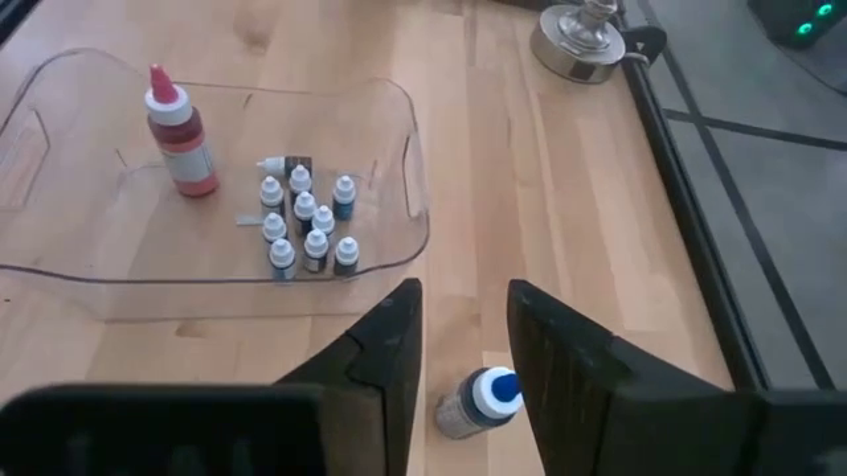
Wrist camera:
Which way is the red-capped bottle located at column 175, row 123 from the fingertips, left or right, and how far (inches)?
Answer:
left by 7.3 in
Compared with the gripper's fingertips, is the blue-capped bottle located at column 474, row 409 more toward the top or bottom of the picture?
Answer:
bottom
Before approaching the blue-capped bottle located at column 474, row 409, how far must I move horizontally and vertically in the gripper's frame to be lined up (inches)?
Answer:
right by 0.7 in and down by 4.9 in
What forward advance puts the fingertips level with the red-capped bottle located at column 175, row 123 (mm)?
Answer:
about 210 mm
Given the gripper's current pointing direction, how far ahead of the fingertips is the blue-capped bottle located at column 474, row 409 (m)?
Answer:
about 0.104 m
